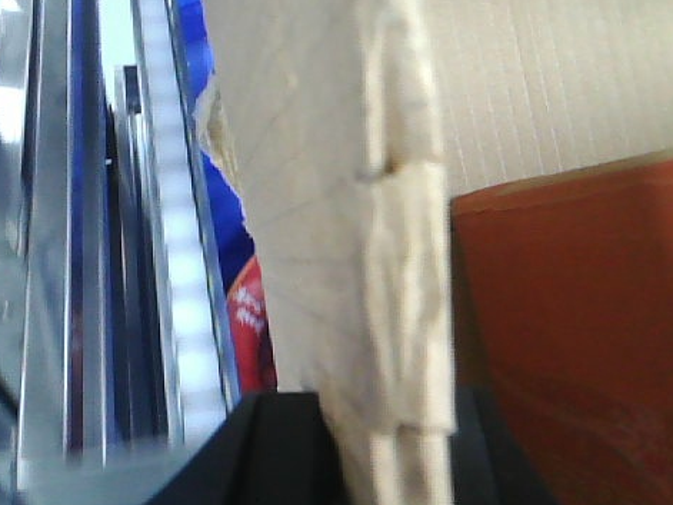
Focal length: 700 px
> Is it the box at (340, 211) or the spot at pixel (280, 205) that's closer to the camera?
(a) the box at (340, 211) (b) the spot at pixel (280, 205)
a
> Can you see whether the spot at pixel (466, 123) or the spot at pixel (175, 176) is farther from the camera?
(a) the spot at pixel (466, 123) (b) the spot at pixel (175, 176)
b
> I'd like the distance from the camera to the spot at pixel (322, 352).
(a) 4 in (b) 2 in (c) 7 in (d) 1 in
a
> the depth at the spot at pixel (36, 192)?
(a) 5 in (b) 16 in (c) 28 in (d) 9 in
b
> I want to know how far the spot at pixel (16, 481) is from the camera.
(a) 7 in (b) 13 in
b
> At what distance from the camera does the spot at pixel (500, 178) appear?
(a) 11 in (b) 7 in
a
